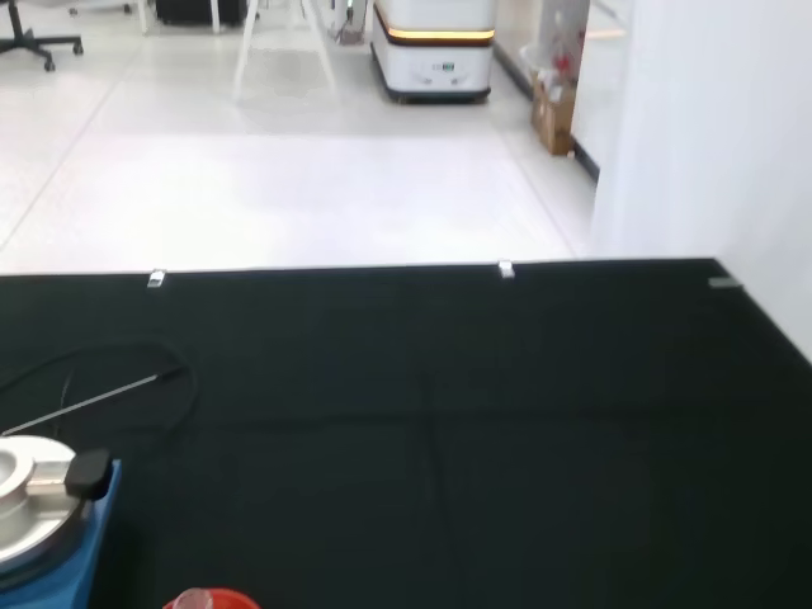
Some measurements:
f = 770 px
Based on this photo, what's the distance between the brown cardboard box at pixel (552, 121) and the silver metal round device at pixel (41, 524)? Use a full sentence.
As the crow flies, the brown cardboard box at pixel (552, 121) to the silver metal round device at pixel (41, 524) is 324.7 centimeters.
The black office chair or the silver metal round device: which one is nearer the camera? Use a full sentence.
Between the black office chair and the silver metal round device, the one that comes first in depth is the silver metal round device.
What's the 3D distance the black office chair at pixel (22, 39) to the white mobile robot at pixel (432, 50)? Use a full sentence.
The segment joining the black office chair at pixel (22, 39) and the white mobile robot at pixel (432, 50) has a length of 210.0 centimeters.
